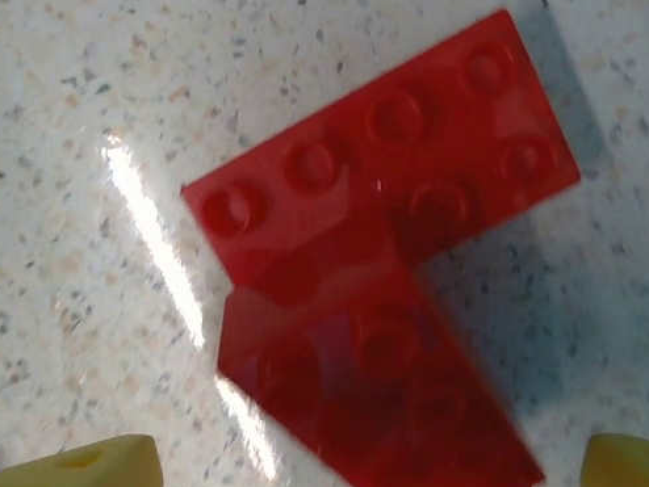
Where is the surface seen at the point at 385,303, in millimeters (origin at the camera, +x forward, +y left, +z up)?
(72, -9, -9)

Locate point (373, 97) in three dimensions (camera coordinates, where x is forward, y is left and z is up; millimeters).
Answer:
(86, -8, 24)

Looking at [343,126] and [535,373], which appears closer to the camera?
[343,126]

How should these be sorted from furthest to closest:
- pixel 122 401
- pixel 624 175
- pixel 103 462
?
pixel 122 401
pixel 624 175
pixel 103 462

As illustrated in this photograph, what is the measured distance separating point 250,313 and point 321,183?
0.98 inches

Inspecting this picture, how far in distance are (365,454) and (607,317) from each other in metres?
0.06

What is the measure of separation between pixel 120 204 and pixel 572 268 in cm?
9.9

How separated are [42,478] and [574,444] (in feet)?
0.35

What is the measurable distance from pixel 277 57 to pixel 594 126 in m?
0.07

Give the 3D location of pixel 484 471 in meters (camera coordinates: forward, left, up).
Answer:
(0.087, -0.028, -0.041)

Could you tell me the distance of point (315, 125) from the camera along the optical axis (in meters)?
0.09

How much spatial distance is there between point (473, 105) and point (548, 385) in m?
0.07

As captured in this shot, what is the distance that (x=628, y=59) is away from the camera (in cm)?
9.6

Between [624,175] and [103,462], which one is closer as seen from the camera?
[103,462]

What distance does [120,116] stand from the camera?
113mm

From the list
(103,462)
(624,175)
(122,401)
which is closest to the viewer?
(103,462)

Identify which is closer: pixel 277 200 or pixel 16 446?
pixel 277 200

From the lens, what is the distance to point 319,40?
4.09 inches

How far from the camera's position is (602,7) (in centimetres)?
9.5

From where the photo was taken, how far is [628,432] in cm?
11.0

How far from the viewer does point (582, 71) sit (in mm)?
98

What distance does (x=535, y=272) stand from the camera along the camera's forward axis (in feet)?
0.35

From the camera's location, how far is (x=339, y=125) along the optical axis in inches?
3.44
